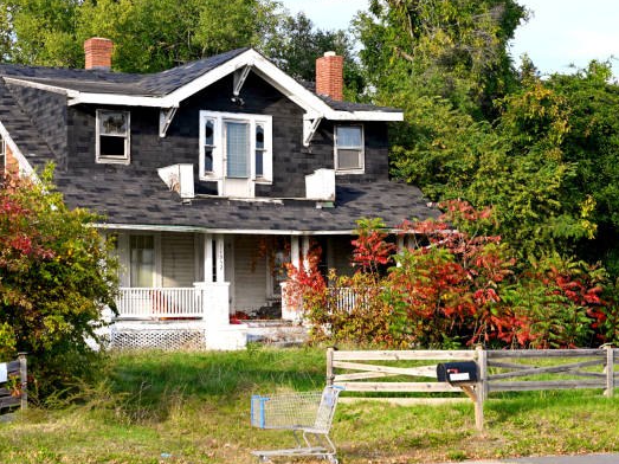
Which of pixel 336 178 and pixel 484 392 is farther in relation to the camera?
pixel 336 178

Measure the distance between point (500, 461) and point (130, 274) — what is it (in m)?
16.9

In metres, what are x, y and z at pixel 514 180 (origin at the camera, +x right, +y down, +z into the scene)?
(5.87, -1.48, 31.03)

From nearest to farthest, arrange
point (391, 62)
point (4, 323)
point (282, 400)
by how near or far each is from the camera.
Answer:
point (282, 400) → point (4, 323) → point (391, 62)

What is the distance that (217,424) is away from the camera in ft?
54.8

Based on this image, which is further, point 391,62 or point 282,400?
point 391,62

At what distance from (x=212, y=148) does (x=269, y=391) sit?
1261 centimetres

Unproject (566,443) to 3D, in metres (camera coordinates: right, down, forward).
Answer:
(3.64, 2.99, 15.32)

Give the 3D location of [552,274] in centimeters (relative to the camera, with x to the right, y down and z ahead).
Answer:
(632, 109, 2817)

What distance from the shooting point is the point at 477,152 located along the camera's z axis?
32227mm

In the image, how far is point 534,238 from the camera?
30.5 metres

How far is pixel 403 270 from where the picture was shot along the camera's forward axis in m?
26.2

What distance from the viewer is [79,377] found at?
1736 cm

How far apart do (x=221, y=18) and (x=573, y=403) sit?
34170 millimetres

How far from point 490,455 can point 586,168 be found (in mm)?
19768

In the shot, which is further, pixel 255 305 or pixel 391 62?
pixel 391 62

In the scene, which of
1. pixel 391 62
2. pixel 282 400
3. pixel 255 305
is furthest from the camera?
pixel 391 62

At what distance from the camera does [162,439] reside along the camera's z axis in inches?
590

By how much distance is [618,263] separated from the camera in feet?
108

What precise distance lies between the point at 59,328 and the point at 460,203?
49.0 ft

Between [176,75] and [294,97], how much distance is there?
11.4ft

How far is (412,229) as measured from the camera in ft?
95.4

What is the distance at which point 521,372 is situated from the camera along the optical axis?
17.9 metres
